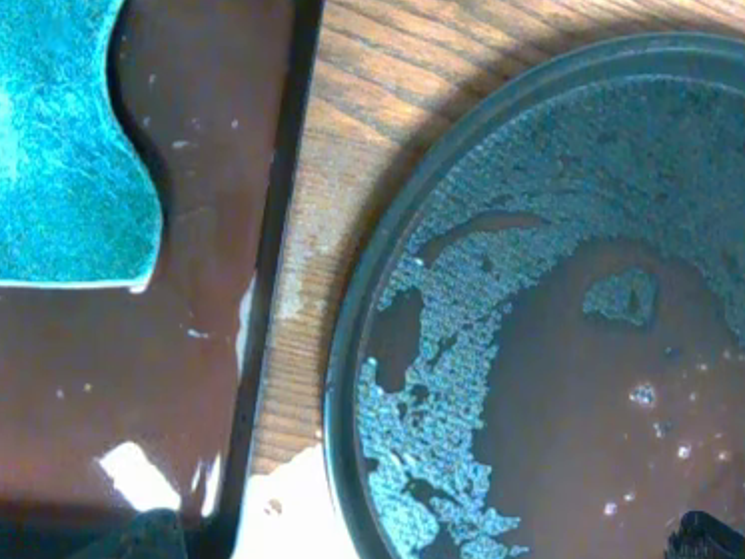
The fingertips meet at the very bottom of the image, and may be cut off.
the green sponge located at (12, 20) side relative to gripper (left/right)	Left.
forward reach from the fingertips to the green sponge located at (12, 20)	0.179m.
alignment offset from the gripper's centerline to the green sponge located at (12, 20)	Left by 0.147m and up by 0.066m.
